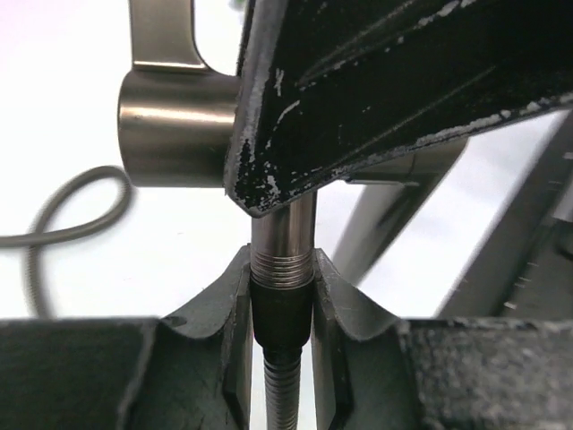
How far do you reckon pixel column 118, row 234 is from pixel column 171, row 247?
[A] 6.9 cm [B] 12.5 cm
[A]
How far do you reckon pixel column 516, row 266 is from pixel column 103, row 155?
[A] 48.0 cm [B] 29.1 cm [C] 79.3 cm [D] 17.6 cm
[A]
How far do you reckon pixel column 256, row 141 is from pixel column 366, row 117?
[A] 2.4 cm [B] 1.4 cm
[A]
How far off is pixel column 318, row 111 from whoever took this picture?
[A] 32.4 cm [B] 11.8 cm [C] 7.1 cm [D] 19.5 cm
[C]
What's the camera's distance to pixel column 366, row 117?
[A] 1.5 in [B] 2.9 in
[B]
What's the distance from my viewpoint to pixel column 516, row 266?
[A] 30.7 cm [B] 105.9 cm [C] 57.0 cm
[A]
